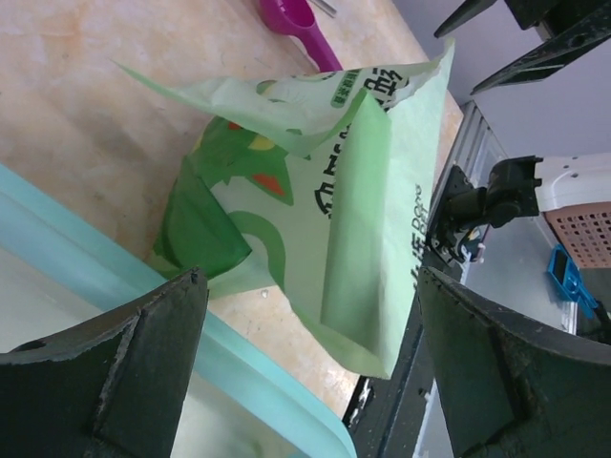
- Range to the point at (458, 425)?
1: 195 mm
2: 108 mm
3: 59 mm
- 2
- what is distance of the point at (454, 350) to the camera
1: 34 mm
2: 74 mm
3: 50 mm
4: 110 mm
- 4
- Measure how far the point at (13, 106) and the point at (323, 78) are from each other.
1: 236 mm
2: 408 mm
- 1
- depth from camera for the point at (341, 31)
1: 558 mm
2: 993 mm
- 1
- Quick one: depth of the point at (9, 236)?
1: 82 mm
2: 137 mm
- 2
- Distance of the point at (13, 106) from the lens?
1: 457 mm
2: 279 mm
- 2
